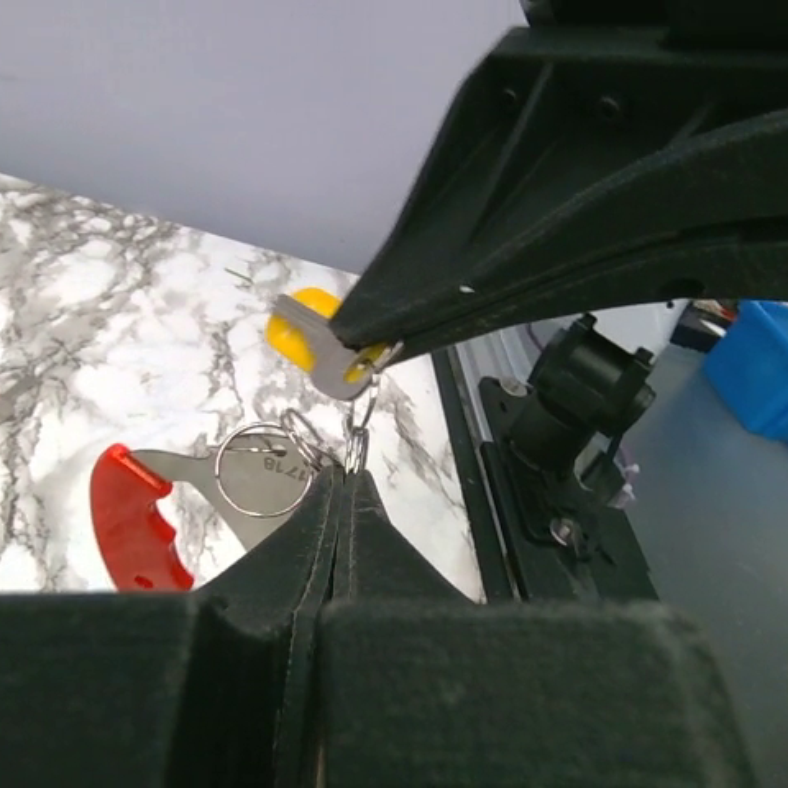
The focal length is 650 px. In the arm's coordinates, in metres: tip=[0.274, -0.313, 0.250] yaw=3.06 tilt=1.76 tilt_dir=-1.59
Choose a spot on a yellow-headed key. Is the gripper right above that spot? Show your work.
Yellow-headed key: pixel (289, 320)
Going straight down, the gripper lands: below the image
Offset right in the image ≈ -0.021 m
Offset up in the image ≈ 0.049 m
Image right, in the arm's axes = (cos(yaw), sin(yaw)) = (cos(3.06), sin(3.06)) = (-0.997, 0.082)
Image up, in the arm's axes = (-sin(yaw), cos(yaw)) = (-0.082, -0.997)
Move = offset right * image right + offset up * image up = -0.021 * (-0.997, 0.082) + 0.049 * (-0.082, -0.997) = (0.017, -0.051) m
Goal = tip + move = (0.274, -0.313) + (0.017, -0.051) = (0.291, -0.364) m
Length of the move = sqrt(0.017^2 + (-0.051)^2) = 0.054 m
Lined up (within 0.02 m)? 0.054 >= 0.02, so no
